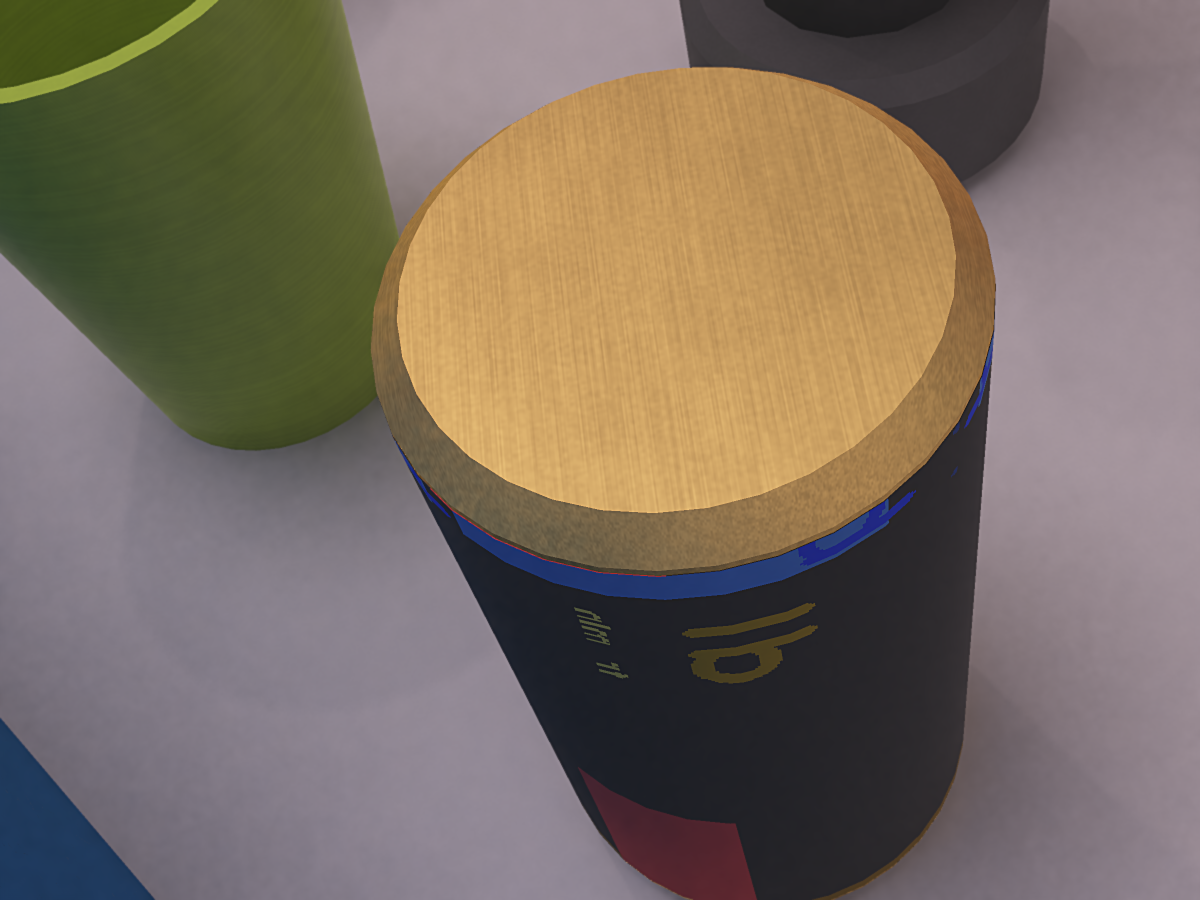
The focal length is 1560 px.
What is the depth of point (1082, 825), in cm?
24.5
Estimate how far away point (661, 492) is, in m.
0.147
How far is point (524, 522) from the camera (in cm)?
15.1
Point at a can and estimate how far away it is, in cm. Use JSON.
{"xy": [711, 460], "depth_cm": 14.8}
